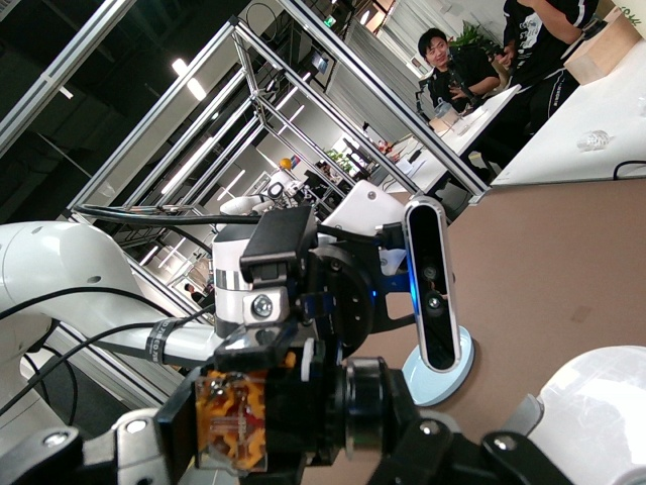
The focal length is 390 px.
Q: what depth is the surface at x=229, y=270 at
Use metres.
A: 0.279 metres
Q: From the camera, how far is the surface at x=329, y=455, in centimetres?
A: 13.1 centimetres
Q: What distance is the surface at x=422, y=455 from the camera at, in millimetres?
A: 99 millimetres
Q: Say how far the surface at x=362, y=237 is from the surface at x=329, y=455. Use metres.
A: 0.151 metres
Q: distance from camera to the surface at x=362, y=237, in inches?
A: 10.2 inches
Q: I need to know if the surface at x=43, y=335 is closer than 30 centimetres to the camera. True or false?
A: False
